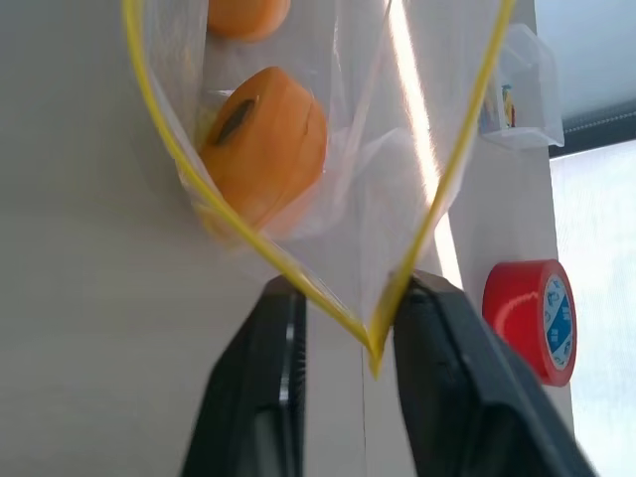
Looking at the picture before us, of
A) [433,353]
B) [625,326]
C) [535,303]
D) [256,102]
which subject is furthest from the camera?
[625,326]

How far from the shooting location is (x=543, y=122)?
43.4cm

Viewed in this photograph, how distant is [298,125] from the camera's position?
14.6 cm

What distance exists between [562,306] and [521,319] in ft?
0.264

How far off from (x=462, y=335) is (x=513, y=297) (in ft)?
1.093

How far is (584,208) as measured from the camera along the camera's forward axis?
0.743 metres

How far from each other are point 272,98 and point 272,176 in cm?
2.9

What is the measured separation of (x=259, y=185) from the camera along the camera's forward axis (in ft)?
0.457

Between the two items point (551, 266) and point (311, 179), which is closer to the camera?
point (311, 179)

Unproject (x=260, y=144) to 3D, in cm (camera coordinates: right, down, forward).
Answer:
(-1.7, -3.4, 13.8)

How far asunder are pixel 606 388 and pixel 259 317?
85.1cm

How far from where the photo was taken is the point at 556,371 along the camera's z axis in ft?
1.140

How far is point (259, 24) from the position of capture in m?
0.182

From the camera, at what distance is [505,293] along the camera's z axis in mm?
360

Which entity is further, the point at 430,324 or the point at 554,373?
the point at 554,373

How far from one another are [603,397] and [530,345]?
0.522m

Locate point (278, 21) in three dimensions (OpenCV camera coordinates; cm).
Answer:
(-1.6, -10.8, 19.1)

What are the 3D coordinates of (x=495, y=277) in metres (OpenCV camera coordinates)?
(0.180, 0.037, 0.377)

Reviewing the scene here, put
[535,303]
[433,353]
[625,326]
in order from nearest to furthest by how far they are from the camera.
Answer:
[433,353] < [535,303] < [625,326]

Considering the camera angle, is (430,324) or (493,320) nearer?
(430,324)

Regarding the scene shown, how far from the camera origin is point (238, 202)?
0.140 m

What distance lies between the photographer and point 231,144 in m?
0.139

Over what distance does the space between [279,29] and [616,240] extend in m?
0.773
